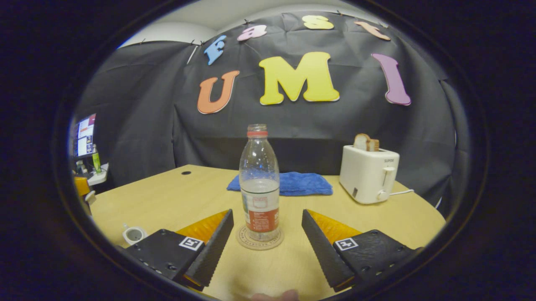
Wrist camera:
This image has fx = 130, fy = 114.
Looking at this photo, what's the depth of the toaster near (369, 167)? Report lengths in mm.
254 mm.
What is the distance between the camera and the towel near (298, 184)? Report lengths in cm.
41.6 cm or so.
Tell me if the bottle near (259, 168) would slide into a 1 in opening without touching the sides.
No.
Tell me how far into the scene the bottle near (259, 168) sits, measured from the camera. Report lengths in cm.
Estimated at 16.0 cm.
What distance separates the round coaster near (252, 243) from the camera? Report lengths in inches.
Its depth is about 7.1 in.
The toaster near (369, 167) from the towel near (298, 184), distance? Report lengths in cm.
Best guess: 23.0 cm.
